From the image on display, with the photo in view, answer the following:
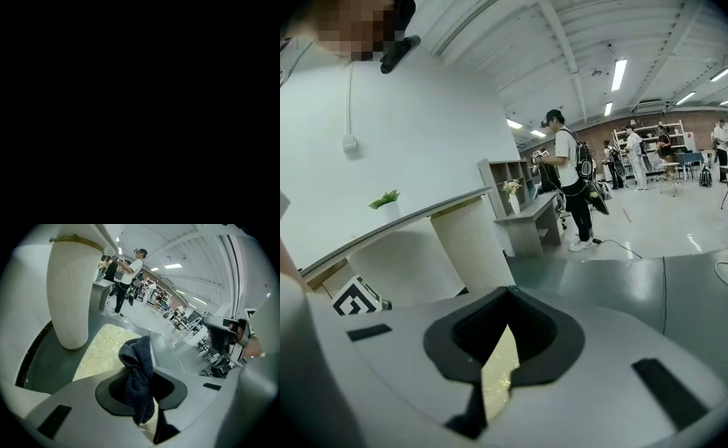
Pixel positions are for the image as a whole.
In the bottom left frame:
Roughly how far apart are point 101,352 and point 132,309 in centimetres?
273.9

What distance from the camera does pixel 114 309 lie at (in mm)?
1857

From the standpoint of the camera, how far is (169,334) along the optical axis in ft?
9.036

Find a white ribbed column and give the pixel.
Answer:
[70, 289]

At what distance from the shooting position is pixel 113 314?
167.7 cm

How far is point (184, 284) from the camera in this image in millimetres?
3514

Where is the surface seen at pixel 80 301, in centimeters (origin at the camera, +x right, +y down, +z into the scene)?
(-33.1, -18.5, 27.8)

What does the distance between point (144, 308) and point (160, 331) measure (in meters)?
1.934

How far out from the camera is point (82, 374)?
0.112m

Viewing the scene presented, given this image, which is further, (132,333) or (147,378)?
(132,333)

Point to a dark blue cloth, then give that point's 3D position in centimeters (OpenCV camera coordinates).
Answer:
(136, 373), at (-0.3, 4.5, 7.2)

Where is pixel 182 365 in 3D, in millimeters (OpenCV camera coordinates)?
(837, 591, 1086)

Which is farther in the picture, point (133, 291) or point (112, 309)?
point (112, 309)

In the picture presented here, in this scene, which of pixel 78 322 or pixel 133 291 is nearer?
pixel 78 322

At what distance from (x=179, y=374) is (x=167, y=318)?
4761mm

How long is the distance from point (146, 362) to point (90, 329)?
2.731 ft

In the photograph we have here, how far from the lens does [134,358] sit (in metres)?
0.071

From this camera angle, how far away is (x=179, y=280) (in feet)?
11.269

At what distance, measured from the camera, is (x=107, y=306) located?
179.9cm
